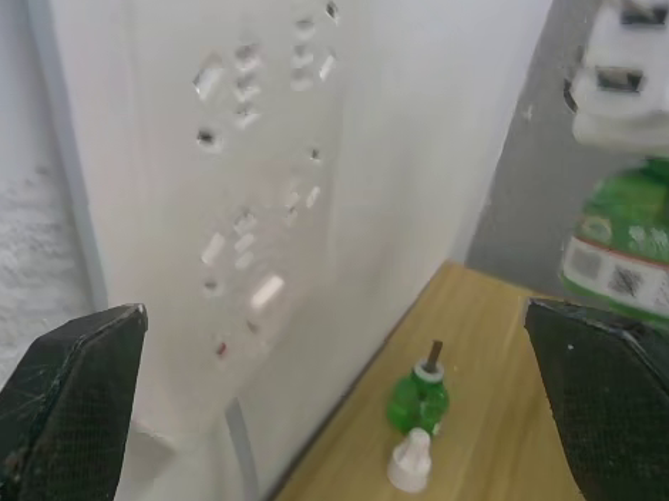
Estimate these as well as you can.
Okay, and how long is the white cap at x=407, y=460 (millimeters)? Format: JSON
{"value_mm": 38}
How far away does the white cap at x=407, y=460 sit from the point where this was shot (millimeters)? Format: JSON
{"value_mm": 365}
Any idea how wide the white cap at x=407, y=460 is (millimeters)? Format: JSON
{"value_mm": 27}
